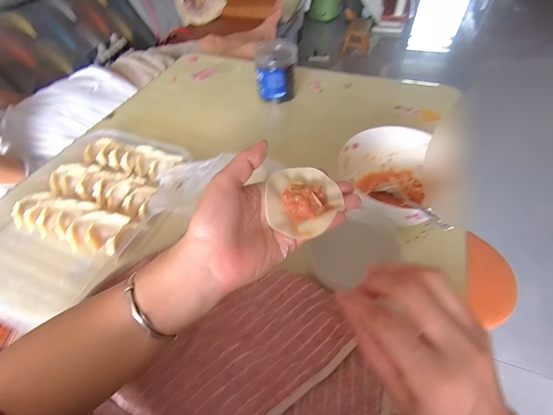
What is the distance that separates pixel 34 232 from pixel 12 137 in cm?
64.1

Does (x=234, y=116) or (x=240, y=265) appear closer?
(x=240, y=265)

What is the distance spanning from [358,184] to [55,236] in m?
0.441

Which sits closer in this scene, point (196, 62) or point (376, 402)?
point (376, 402)

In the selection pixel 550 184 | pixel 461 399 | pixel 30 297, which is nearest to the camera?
pixel 461 399

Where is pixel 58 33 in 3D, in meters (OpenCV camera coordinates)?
(-0.920, -0.736, 1.175)

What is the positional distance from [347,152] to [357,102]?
26.2 centimetres

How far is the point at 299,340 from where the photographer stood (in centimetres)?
29.6

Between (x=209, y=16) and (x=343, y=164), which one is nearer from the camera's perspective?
(x=343, y=164)

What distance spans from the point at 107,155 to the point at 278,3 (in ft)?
4.927

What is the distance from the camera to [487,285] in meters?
0.615

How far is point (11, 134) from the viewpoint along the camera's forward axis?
811 millimetres

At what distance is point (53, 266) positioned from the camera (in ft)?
1.199

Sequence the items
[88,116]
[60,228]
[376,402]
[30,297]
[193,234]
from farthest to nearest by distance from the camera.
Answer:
[88,116] > [60,228] > [30,297] > [376,402] > [193,234]

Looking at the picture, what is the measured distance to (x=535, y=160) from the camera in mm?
1810

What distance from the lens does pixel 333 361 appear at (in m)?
0.284

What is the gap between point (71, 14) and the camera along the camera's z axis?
1202mm

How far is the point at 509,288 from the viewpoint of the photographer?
2.018 feet

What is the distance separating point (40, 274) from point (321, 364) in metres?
0.367

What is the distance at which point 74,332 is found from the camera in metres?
0.206

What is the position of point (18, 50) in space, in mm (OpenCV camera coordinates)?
(-992, -602, 1070)

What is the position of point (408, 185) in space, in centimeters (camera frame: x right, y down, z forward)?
(18.9, -3.1, 39.9)

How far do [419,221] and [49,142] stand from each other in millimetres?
990
